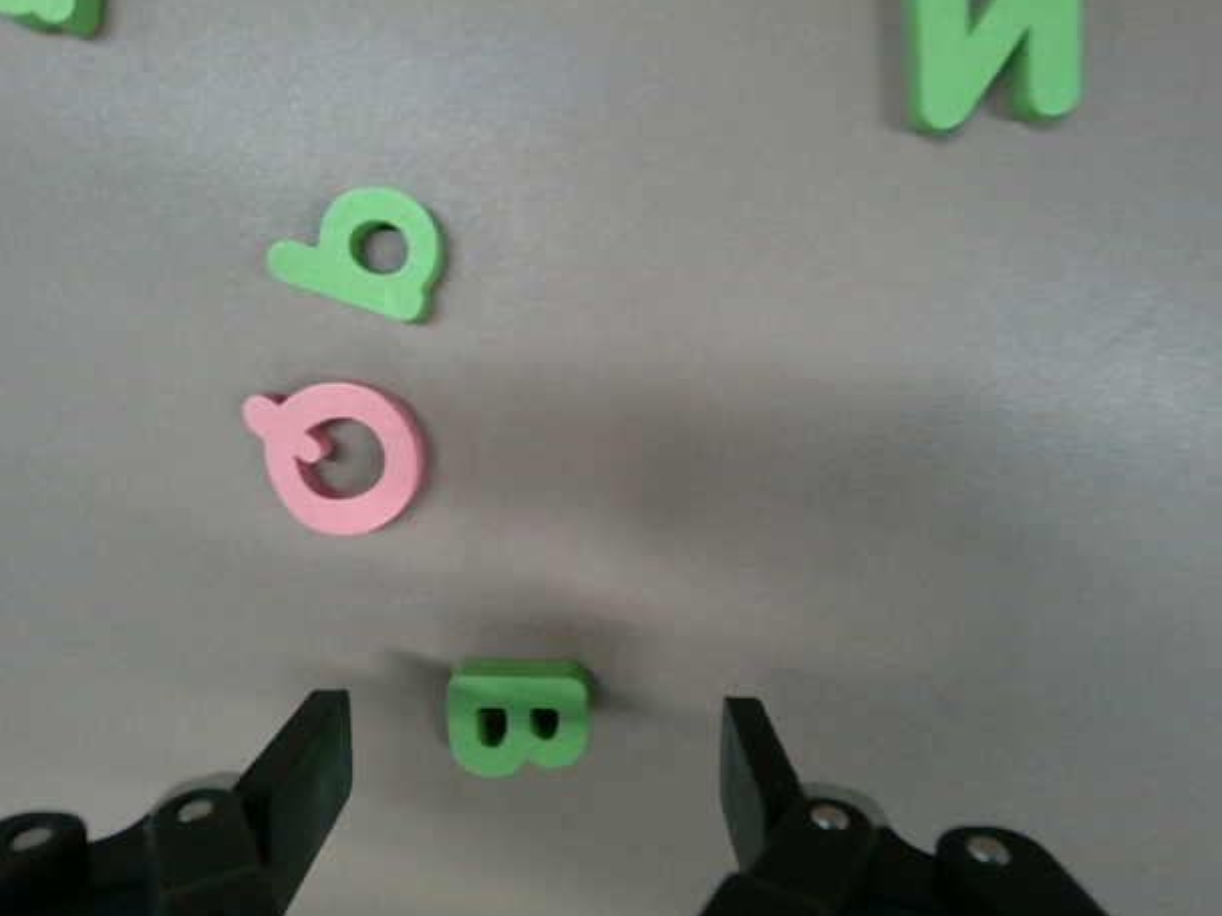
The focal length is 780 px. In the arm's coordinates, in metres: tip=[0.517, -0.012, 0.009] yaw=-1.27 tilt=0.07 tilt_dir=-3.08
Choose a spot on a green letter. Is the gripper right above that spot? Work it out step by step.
Green letter: pixel (1027, 25)
Where the gripper would land: (538, 725)
Gap right in the image ~ 0.096 m
Gap up in the image ~ 0.142 m
Image right, in the arm's axes = (cos(yaw), sin(yaw)) = (cos(-1.27), sin(-1.27)) = (0.296, -0.955)
Image up, in the arm's axes = (-sin(yaw), cos(yaw)) = (0.955, 0.296)
Move = gap right * image right + gap up * image up = 0.096 * (0.296, -0.955) + 0.142 * (0.955, 0.296) = (0.164, -0.050) m
Target = tip + move = (0.517, -0.012) + (0.164, -0.050) = (0.681, -0.062) m
Distance to move = sqrt(0.164**2 + (-0.050)**2) = 0.171 m
Lined up (within 0.02 m)? 0.171 >= 0.02, so no
